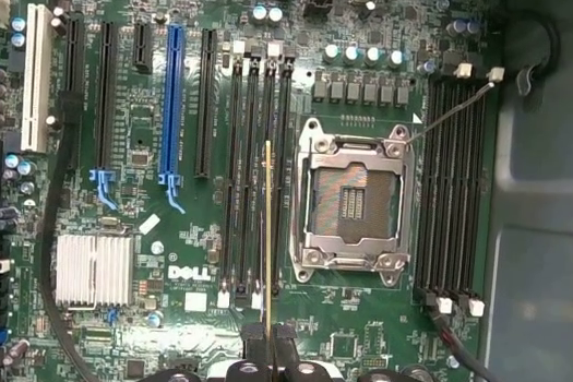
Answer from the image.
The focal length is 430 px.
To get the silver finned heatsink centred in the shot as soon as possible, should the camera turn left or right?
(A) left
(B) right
(A) left
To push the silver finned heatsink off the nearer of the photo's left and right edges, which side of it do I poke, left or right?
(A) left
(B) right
(B) right
